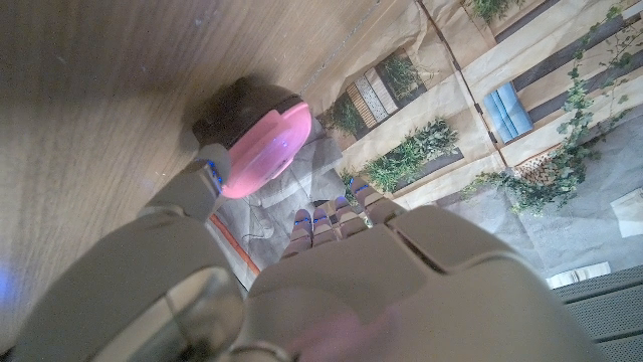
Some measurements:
[request] Quick one: depth of the pink lid @ (266,147)?
[reply] 6.6 inches
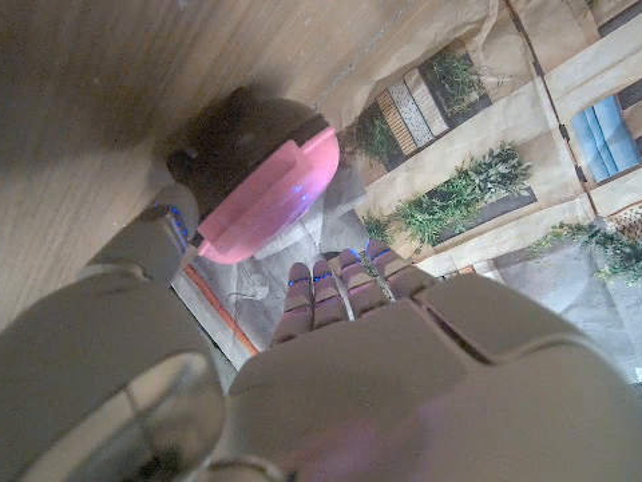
[request] Quick one: depth of the pink lid @ (270,188)?
[reply] 5.7 inches
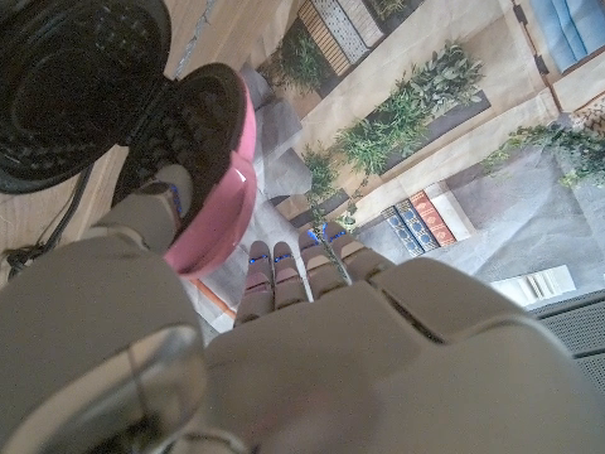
[request] Quick one: depth of the spot at pixel (68,78)?
[reply] 4.7 inches
